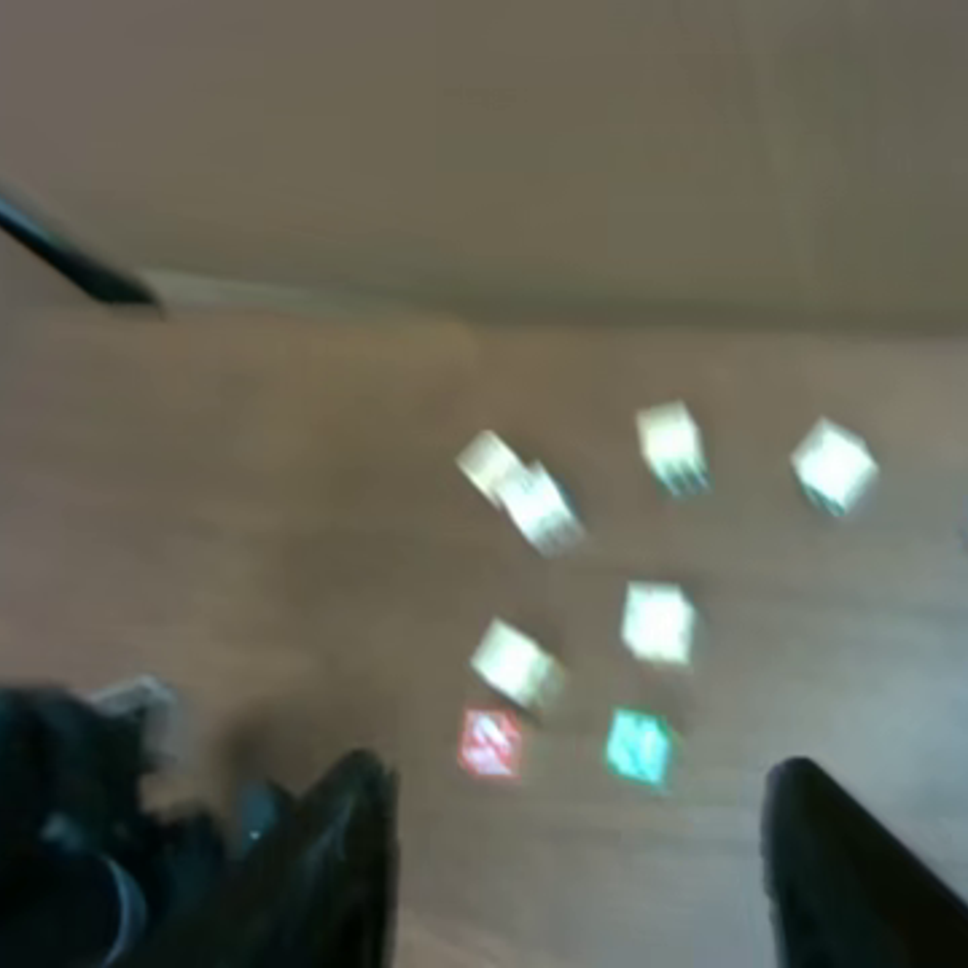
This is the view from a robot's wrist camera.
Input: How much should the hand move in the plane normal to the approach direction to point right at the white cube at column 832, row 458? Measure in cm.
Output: Shift 11.9 centimeters right and 10.9 centimeters down.
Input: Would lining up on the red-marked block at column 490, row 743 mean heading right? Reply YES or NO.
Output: NO.
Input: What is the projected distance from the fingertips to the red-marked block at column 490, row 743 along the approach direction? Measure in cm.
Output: 28.8 centimeters in the pointing direction.
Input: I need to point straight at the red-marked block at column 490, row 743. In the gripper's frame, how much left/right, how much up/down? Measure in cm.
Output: It's 6.0 centimeters left and 24.6 centimeters down.
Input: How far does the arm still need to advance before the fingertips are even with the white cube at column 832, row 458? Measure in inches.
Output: Still 13.8 inches.
